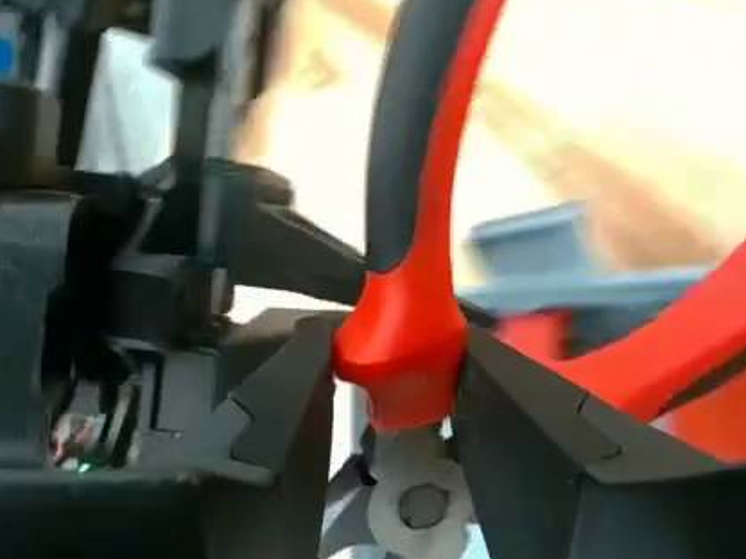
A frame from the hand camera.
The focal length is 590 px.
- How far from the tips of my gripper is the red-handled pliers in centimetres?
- roughly 1.8 cm
